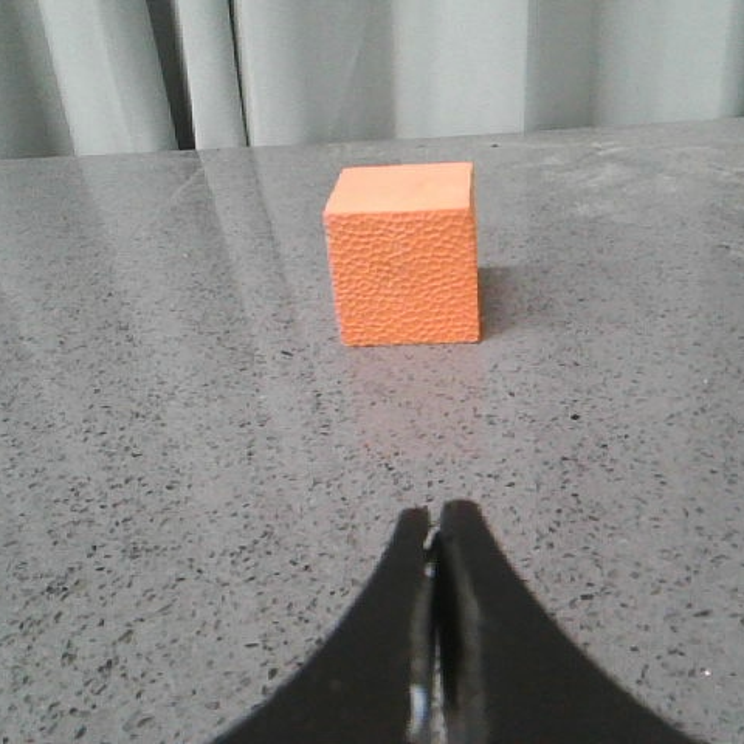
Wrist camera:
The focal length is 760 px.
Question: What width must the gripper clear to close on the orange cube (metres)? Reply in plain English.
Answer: About 0.059 metres across.

